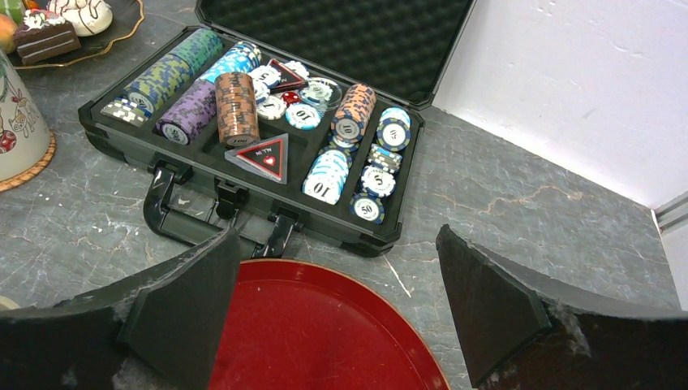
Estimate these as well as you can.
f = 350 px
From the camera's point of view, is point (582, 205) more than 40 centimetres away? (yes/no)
Yes

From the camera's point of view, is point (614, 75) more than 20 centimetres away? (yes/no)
Yes

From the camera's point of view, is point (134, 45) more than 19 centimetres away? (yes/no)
Yes

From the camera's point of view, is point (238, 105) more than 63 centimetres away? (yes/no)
No

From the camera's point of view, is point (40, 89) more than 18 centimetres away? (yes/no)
Yes

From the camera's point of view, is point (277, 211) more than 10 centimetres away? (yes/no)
Yes

